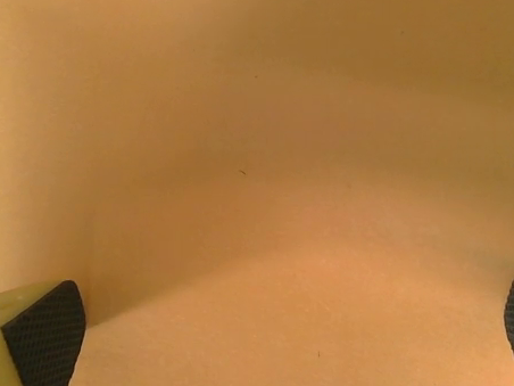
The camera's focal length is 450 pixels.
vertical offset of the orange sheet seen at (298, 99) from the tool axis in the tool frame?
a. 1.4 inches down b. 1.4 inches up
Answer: b.
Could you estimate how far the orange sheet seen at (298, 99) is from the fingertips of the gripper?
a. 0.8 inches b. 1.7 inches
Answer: b.
